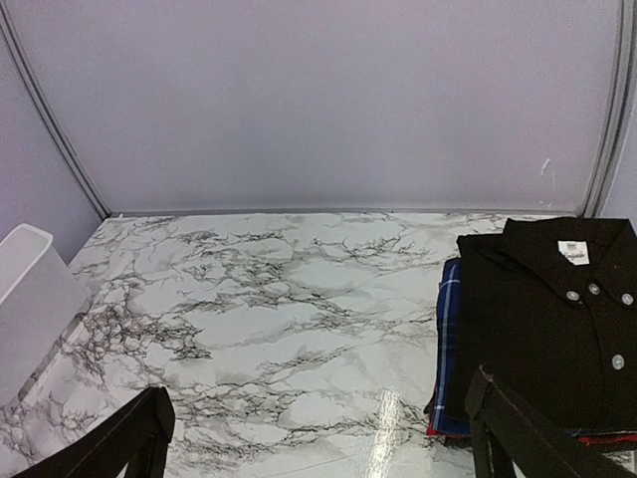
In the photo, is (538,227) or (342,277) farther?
(342,277)

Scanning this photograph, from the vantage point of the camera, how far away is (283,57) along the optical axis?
481mm

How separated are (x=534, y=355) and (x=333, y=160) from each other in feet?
1.51

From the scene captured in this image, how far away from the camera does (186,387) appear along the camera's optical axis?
1.392 ft

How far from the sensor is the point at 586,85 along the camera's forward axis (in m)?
0.36

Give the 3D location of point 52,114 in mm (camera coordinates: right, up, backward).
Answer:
(-673, 319, -679)

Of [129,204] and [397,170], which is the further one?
[129,204]

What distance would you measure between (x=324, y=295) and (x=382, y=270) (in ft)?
0.31

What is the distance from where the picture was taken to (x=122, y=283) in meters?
0.63

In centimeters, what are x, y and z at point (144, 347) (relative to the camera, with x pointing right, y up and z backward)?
(-26.8, -17.9, -49.2)

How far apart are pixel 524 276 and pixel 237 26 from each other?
512mm

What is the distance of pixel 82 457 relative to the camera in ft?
0.17

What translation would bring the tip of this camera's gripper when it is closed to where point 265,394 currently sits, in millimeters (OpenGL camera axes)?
(-58, -147, -304)

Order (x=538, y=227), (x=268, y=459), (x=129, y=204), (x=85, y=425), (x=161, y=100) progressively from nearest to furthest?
(x=538, y=227) → (x=268, y=459) → (x=85, y=425) → (x=161, y=100) → (x=129, y=204)

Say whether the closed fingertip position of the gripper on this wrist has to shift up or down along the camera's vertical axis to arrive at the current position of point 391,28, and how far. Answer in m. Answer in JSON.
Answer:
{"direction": "up", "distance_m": 0.342}

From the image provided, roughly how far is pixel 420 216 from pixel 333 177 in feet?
0.56

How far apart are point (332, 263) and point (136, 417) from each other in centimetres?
47.8

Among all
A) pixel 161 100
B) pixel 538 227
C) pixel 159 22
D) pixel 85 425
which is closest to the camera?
pixel 538 227

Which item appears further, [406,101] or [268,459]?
[406,101]

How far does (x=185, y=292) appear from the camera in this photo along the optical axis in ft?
1.86

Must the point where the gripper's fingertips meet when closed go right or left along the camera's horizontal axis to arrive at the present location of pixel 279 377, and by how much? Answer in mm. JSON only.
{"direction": "left", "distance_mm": 41}

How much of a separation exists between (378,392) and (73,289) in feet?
1.87

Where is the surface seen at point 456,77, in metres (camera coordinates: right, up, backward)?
(0.212, 0.231, -0.432)

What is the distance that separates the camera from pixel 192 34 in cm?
48.0

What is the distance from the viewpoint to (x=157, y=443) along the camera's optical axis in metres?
0.08

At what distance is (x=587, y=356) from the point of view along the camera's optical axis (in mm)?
191

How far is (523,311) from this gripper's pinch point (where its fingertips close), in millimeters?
227
